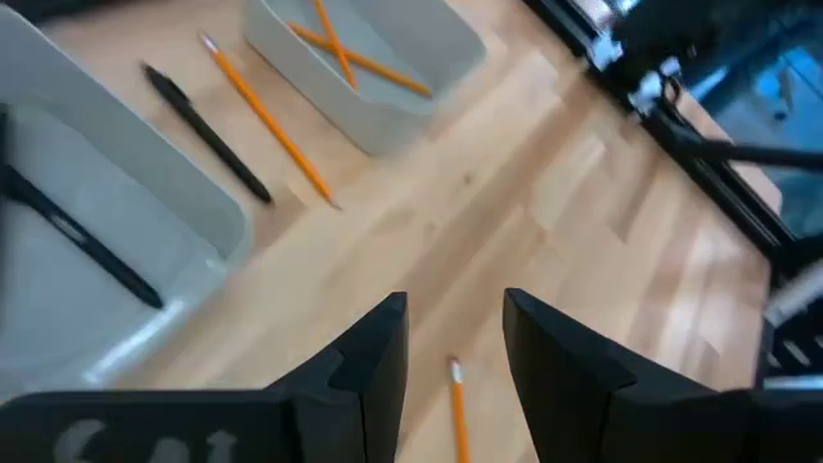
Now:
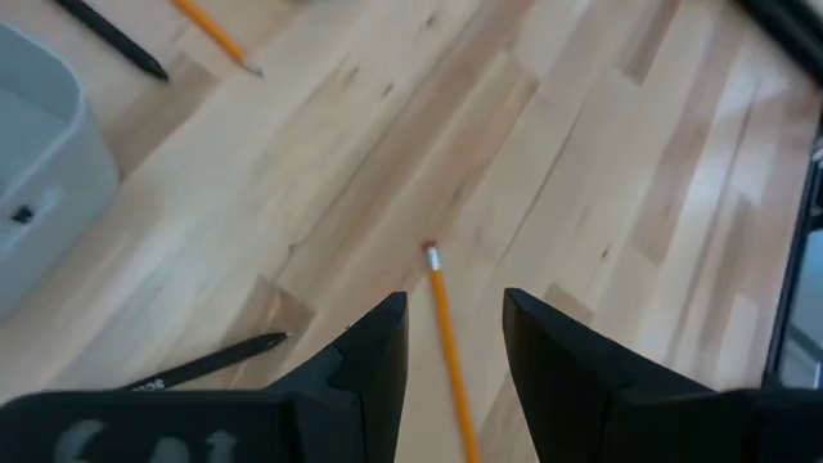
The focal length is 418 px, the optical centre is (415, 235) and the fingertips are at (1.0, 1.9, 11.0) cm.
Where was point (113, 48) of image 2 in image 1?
[238, 178]
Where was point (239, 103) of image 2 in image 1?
[321, 229]
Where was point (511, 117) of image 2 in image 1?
[523, 259]
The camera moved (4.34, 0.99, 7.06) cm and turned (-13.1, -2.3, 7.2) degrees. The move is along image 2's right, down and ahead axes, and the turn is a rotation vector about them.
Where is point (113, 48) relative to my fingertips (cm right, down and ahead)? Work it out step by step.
Same point in image 1: (238, 178)
Lens distortion: small
Corrected for the turn = (238, 178) rotated by (13.1, 2.3, -7.2) degrees = (237, 101)
Parallax in x = 237 − 113 = 124 px
Pixels from centre = 237 − 415 = -178 px
Depth = (focal length × move right − pixels from centre × move ahead) / parallax = (418 × 4.34 − (-178) × 7.06) / 124 = (1814.12 − (-1256.68)) / 124 = 3070.8 / 124 = 24.8 cm
Right of the camera ≈ -18.2 cm
Down from the camera ≈ -11.3 cm
From the fingertips = (right, down, depth) − fingertips = (-18.2, -11.3, 24.8) − (1.0, 1.9, 11.0) = (-19.2, -13.2, 13.8) cm
Between the fingers? no
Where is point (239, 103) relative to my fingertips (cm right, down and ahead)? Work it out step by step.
Same point in image 1: (321, 229)
Lens distortion: small
Corrected for the turn = (321, 229) rotated by (13.1, 2.3, -7.2) degrees = (330, 143)
Parallax in x = 330 − 239 = 91 px
Pixels from centre = 330 − 415 = -85 px
Depth = (focal length × move right − pixels from centre × move ahead) / parallax = (418 × 4.34 − (-85) × 7.06) / 91 = (1814.12 − (-600.1)) / 91 = 2414.22 / 91 = 26.5 cm
Right of the camera ≈ -11.3 cm
Down from the camera ≈ -8.5 cm
From the fingertips = (right, down, depth) − fingertips = (-11.3, -8.5, 26.5) − (1.0, 1.9, 11.0) = (-12.3, -10.4, 15.5) cm
Between the fingers? no
